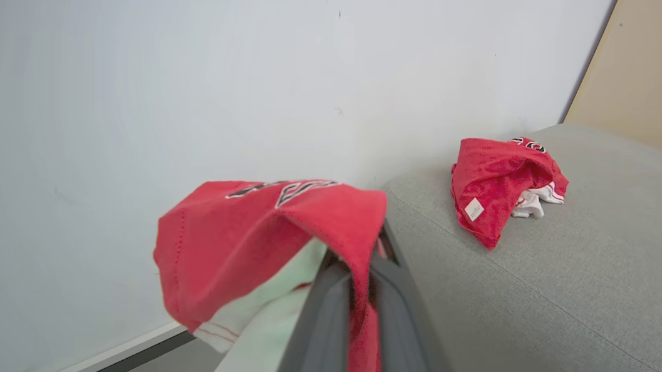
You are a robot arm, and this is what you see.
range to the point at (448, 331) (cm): 47.4
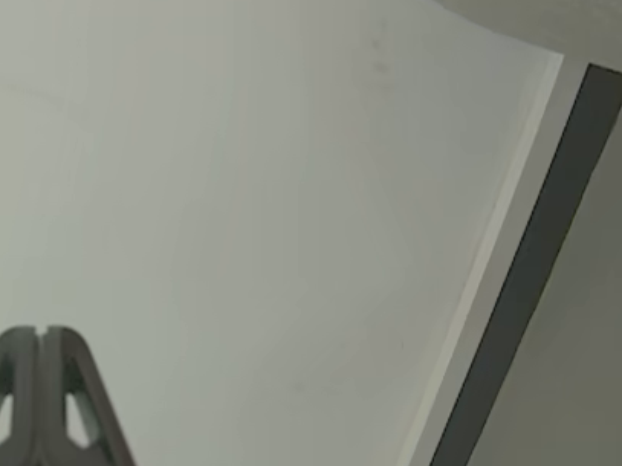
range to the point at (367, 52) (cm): 60.3
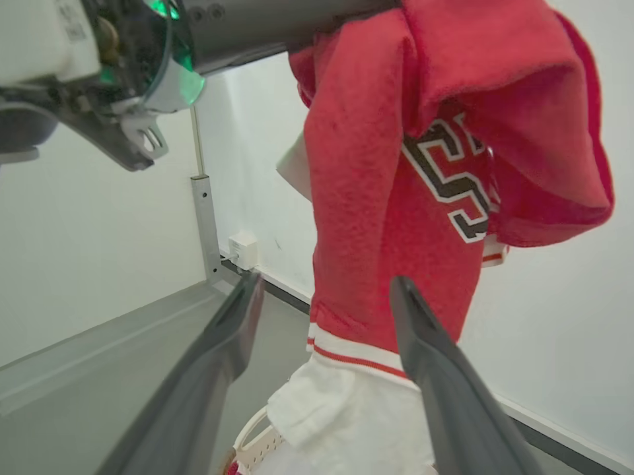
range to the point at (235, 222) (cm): 104.6
